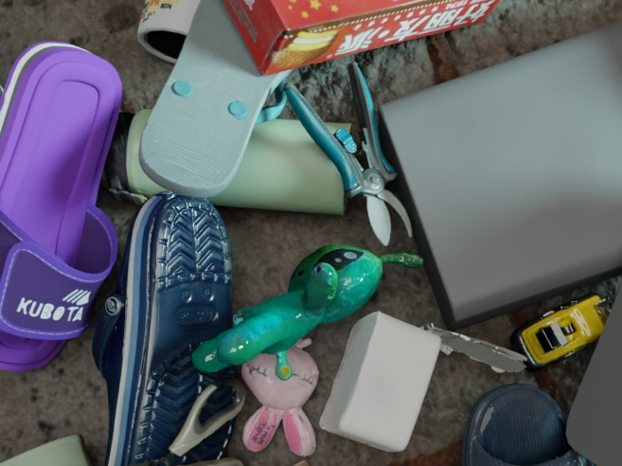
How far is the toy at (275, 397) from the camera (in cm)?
70.8
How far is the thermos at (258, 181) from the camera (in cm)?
72.3
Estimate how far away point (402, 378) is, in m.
0.623
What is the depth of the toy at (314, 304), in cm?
65.9
